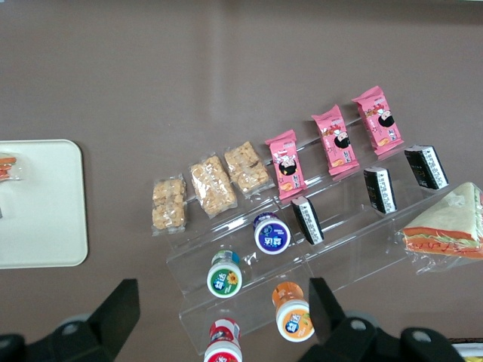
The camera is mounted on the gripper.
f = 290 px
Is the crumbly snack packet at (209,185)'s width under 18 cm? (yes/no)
yes
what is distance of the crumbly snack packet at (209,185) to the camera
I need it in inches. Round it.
23 in
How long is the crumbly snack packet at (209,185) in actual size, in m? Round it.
0.11 m
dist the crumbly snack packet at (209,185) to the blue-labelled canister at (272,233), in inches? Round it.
7 in
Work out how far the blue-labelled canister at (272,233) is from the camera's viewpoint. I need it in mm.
453 mm
